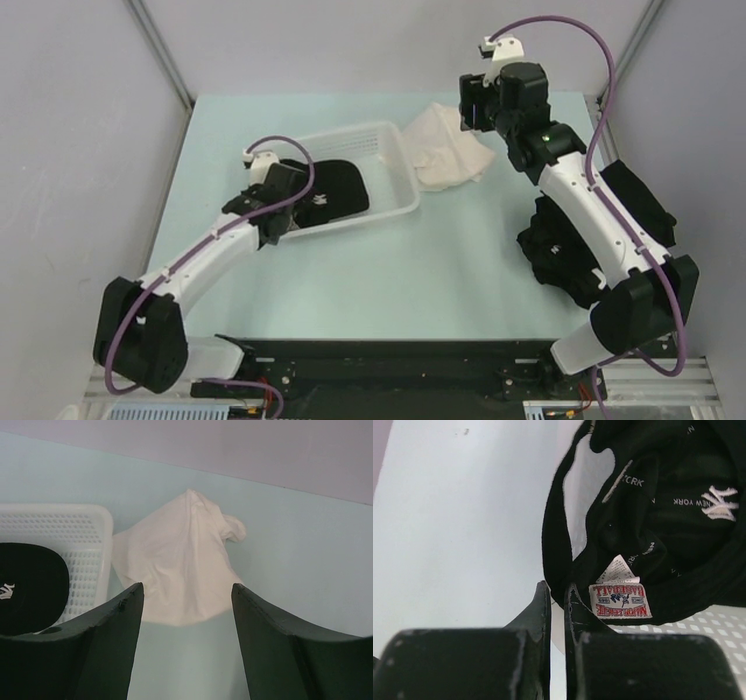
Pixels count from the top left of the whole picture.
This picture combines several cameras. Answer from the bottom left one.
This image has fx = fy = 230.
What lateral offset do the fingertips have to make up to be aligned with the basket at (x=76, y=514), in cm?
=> Maybe 18.8 centimeters left.
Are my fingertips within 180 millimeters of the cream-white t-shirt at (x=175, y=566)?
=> nope
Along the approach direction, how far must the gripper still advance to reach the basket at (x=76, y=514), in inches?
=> Still 8.8 inches.
